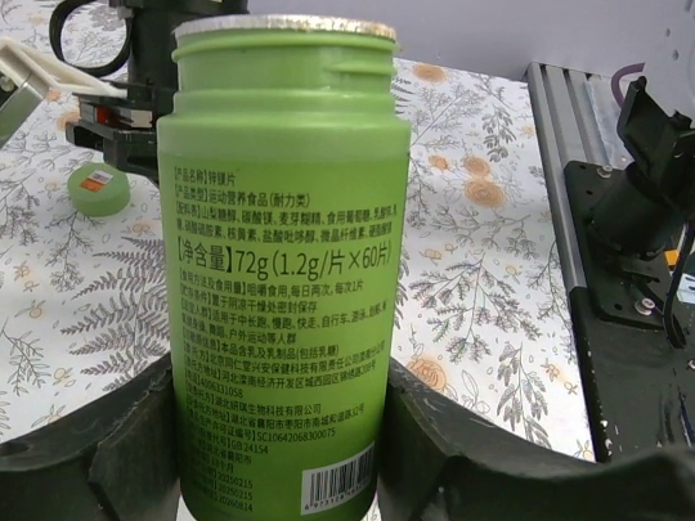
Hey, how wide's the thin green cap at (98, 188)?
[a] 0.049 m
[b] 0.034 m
[a] 0.049 m
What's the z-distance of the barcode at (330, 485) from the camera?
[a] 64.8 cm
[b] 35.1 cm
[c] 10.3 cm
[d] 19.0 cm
[c] 10.3 cm
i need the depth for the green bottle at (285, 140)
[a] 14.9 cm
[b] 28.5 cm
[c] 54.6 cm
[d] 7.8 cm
[d] 7.8 cm
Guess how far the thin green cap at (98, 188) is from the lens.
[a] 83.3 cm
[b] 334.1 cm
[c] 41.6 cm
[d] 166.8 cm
[c] 41.6 cm
